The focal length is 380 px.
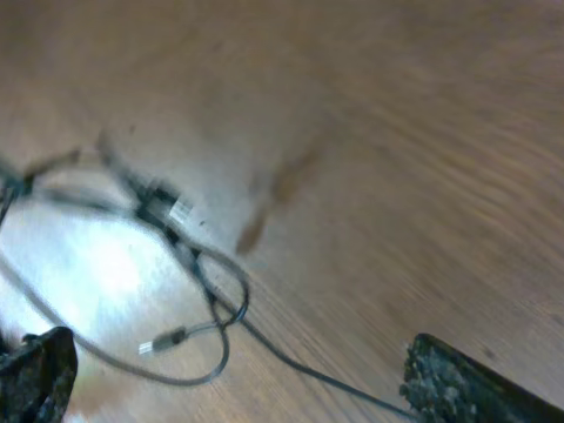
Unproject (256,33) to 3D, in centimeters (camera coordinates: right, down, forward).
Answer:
(-2.0, -13.8, 29.5)

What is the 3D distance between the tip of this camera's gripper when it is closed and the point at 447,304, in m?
0.173

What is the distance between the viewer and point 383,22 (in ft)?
0.819

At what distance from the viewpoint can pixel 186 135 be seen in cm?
32.9

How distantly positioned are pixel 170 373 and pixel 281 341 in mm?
124

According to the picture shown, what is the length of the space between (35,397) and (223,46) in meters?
0.295

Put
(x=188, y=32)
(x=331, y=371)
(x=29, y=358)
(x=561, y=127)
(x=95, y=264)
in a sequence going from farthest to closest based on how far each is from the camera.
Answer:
(x=95, y=264), (x=188, y=32), (x=331, y=371), (x=561, y=127), (x=29, y=358)

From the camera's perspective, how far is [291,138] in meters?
0.280

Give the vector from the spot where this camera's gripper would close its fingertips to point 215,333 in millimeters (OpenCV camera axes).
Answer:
(-46, 66, 219)

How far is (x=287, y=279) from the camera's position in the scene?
0.922ft

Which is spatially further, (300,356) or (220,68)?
(220,68)

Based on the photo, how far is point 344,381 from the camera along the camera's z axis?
26.0cm

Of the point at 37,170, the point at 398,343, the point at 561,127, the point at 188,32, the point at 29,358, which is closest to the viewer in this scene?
the point at 29,358

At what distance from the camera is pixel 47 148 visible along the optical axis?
437mm

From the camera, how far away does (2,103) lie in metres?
0.494

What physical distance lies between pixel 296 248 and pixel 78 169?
0.282 metres

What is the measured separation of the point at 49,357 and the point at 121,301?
0.319 m

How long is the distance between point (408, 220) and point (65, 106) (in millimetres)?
395

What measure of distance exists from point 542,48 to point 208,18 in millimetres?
239

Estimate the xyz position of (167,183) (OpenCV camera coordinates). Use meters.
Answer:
(-0.105, -0.025, 0.340)

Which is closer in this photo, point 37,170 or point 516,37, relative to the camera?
point 516,37

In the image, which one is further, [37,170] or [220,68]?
[37,170]

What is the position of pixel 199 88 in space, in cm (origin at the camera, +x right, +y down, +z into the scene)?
(-7.2, -10.6, 32.3)

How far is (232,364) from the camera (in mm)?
304

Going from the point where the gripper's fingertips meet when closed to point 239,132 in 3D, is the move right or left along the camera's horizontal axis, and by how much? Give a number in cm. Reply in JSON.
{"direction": "left", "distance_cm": 2.5}

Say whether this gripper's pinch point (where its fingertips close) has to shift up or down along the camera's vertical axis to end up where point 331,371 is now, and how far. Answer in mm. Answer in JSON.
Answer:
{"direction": "down", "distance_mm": 75}

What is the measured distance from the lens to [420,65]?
0.239 m
